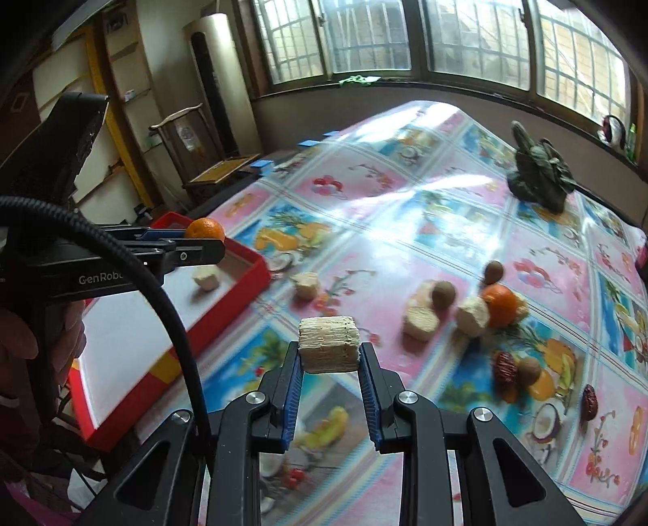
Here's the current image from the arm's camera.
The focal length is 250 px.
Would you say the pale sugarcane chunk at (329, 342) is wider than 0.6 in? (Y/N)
Y.
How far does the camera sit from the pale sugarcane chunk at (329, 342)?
Its depth is about 11.2 cm.
